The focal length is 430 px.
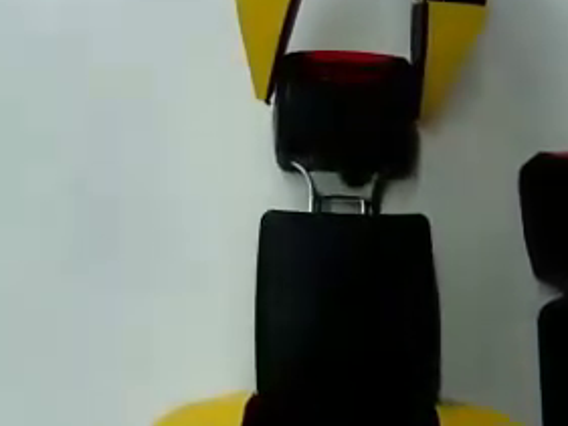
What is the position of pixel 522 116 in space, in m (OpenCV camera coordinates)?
(0.107, -0.043, 0.167)

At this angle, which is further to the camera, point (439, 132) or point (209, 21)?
point (209, 21)

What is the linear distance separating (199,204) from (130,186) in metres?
0.03

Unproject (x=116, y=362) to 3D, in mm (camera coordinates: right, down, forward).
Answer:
(-61, 54, 139)

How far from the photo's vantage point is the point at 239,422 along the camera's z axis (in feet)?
0.30

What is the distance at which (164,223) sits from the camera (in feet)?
0.52

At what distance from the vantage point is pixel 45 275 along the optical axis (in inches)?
6.05

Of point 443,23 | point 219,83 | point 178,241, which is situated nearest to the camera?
point 443,23

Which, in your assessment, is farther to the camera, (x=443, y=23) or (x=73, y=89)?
(x=73, y=89)

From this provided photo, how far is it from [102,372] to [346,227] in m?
0.10

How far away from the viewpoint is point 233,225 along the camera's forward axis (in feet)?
0.51

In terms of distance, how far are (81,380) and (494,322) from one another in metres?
0.15

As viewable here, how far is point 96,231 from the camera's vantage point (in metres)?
0.16

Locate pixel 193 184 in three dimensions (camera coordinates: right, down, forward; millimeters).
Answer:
(-36, -11, 164)

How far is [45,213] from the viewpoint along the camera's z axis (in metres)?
0.17

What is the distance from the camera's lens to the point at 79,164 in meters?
0.17

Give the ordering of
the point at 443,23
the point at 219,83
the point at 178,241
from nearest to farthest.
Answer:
1. the point at 443,23
2. the point at 178,241
3. the point at 219,83

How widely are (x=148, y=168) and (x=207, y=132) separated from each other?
0.094ft

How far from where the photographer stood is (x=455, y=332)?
0.14 metres

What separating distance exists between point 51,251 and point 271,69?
115 millimetres

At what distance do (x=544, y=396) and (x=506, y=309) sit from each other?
0.04m

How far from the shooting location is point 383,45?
0.19m

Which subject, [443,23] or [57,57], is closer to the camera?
[443,23]
